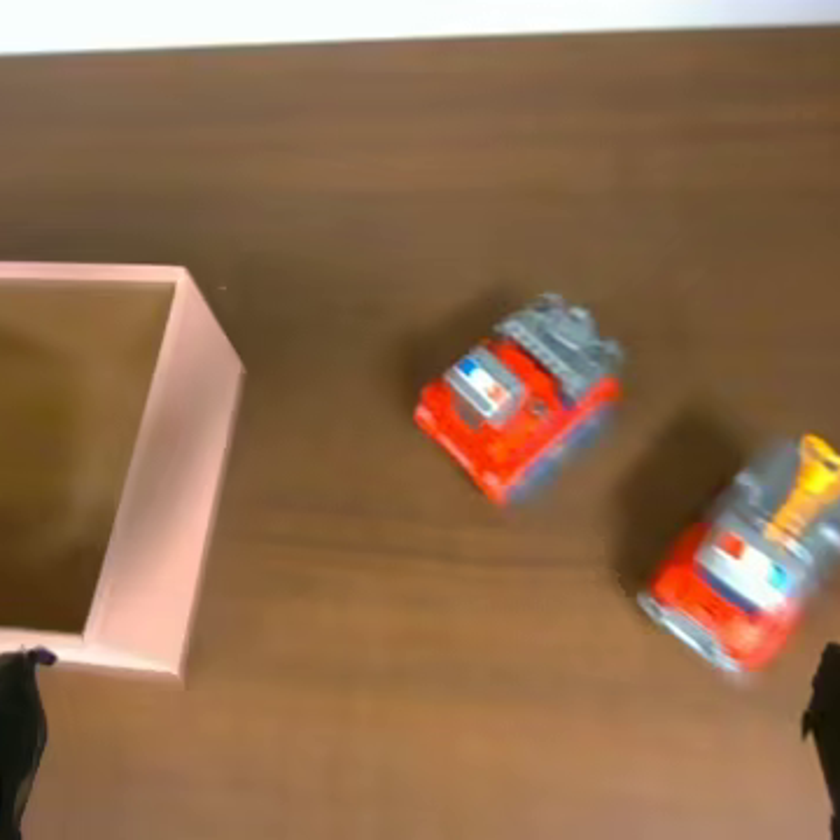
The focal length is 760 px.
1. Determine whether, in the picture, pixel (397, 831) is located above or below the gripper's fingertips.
below
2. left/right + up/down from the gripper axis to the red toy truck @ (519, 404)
5.3 centimetres to the right / 7.7 centimetres down
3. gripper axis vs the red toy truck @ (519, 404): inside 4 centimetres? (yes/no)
no
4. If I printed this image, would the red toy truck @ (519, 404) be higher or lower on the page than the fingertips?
higher
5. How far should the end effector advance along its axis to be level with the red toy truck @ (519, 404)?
approximately 26.7 centimetres
